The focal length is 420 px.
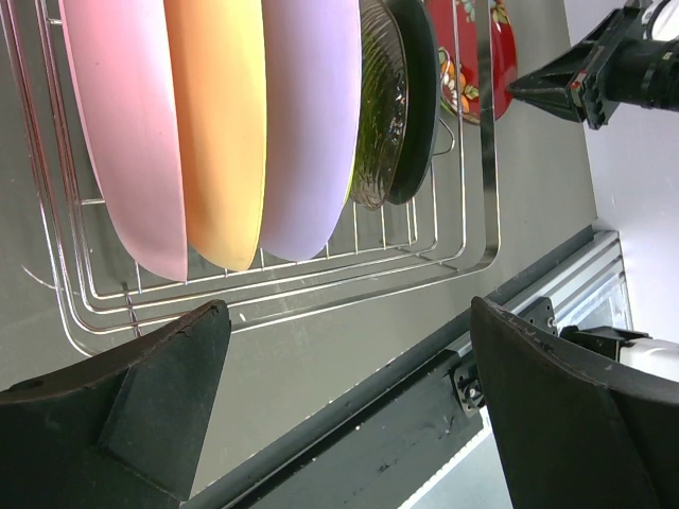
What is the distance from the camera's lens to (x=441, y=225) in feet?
1.517

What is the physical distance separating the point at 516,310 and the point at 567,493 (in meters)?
0.489

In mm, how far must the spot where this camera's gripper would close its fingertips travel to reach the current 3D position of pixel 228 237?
60

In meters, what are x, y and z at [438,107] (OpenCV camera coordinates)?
(0.058, -0.091, 0.254)

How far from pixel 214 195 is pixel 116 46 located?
0.185ft

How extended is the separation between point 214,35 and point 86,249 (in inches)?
8.55

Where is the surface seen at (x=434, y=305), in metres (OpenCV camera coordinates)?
(0.100, 0.057, 0.466)

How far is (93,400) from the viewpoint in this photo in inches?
2.85

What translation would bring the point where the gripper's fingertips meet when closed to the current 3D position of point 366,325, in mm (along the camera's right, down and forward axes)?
(21, 51, 268)

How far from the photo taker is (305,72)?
0.496 ft

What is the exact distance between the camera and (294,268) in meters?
0.369

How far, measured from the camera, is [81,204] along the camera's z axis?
27.8cm

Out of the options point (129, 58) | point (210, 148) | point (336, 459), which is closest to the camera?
point (129, 58)

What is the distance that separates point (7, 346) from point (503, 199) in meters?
0.502

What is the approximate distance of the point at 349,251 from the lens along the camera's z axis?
39.5 centimetres

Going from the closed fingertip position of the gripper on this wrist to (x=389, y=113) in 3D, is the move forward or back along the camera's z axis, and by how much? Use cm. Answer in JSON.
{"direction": "forward", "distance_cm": 10.4}

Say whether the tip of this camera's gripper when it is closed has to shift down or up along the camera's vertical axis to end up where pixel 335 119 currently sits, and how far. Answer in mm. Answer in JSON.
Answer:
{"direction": "up", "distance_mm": 70}

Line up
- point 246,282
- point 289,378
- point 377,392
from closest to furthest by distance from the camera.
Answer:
point 246,282 < point 289,378 < point 377,392

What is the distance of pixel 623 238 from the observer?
669mm

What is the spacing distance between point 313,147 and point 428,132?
12.2 cm

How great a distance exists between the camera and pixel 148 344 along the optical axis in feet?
0.332

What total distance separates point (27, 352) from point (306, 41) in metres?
0.272

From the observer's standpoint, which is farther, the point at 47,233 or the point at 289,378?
the point at 289,378

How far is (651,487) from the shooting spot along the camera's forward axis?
0.203 feet

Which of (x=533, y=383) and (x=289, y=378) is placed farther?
(x=289, y=378)

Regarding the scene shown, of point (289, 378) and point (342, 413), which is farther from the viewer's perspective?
point (342, 413)

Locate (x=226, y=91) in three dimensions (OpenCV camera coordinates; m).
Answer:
(-0.039, -0.053, 0.135)
